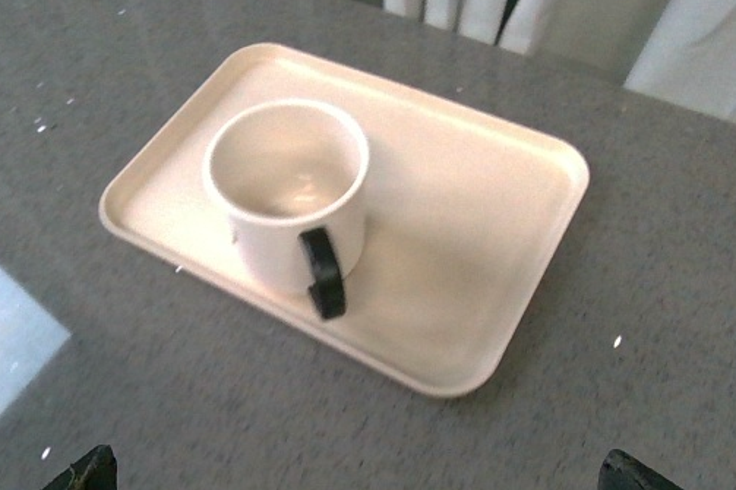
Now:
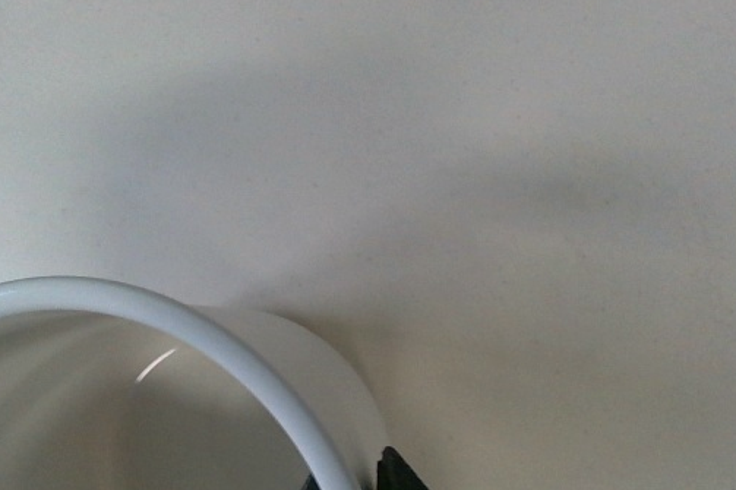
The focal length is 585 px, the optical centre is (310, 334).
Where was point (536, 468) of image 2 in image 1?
[413, 361]
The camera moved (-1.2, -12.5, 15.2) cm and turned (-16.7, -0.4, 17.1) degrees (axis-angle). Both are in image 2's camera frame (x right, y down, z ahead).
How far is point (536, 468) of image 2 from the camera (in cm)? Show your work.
Same point in image 1: (413, 361)
Lens distortion: small
Without the rotation = (413, 361) rotated by (16.7, 0.4, -17.1) degrees = (399, 156)
Parallax in y = 156 − 468 = -312 px
Pixels from centre = 156 − 334 = -178 px
Depth = (focal length × move down − pixels from centre × move ahead) ÷ parallax = (585 × (-12.5) − (-178) × 15.2) ÷ (-312) = (-7312.5 − (-2705.6)) ÷ (-312) = -4606.9 ÷ (-312) = 14.8 cm
